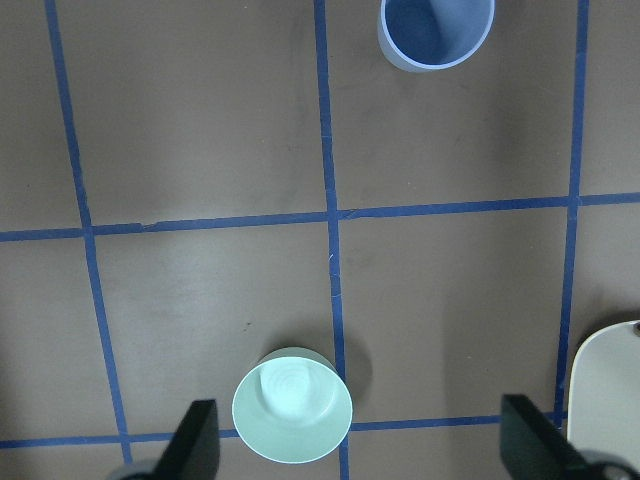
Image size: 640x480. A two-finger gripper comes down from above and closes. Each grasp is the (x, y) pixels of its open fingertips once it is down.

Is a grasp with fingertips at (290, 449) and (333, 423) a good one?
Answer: No

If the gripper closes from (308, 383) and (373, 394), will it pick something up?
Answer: Yes

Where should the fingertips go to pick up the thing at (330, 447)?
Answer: [[320, 392], [364, 399]]

